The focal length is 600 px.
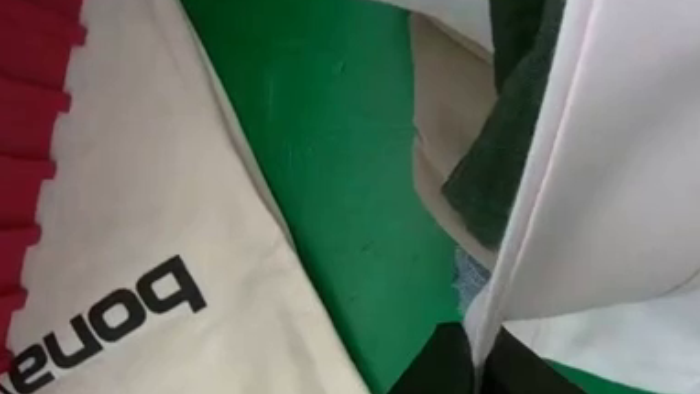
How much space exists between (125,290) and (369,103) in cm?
14.2

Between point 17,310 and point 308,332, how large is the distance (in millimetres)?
151

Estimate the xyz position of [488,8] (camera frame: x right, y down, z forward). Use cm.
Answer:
(3.6, -4.8, 15.4)

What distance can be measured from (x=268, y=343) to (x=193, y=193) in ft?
0.246

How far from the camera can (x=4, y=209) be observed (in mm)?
274

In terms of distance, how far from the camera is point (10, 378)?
0.296 metres

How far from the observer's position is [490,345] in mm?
89

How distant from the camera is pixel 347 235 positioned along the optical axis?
0.835ft

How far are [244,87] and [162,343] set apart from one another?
122 mm

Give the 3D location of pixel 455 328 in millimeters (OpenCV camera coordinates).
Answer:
(18, 23, 101)

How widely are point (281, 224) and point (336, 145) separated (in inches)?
1.62

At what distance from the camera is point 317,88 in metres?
0.262

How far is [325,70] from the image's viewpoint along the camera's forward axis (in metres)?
0.261

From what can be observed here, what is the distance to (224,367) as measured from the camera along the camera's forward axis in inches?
10.36

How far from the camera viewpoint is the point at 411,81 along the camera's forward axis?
9.84 inches

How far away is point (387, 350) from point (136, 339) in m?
0.118

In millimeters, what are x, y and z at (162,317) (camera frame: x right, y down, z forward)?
(-85, 56, 274)

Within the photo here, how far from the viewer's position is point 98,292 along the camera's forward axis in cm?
28.4
